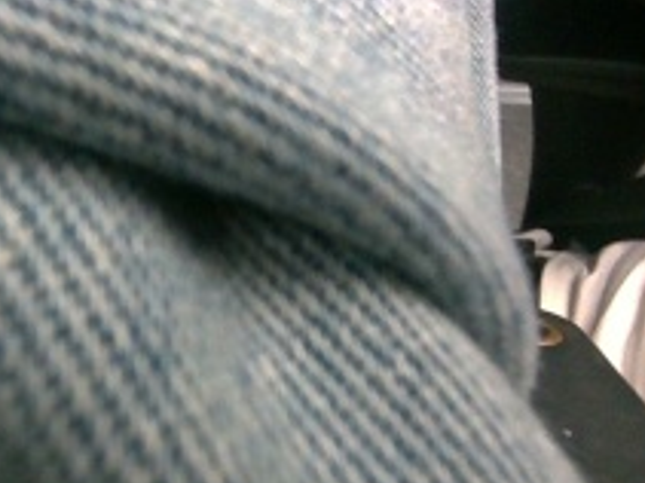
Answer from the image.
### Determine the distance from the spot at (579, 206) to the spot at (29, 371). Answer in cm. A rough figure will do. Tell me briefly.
My estimate is 47 centimetres.

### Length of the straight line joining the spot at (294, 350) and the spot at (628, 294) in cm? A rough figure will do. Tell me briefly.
It comes to 40 centimetres.

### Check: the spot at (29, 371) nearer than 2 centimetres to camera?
No.

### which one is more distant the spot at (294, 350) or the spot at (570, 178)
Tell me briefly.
The spot at (570, 178), it's more distant.

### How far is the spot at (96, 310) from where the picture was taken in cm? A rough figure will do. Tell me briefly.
5 centimetres, roughly.

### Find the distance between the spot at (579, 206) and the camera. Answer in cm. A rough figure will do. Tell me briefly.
Approximately 47 centimetres.

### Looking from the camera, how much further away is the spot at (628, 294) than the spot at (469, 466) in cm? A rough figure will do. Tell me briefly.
It's 35 centimetres deeper.

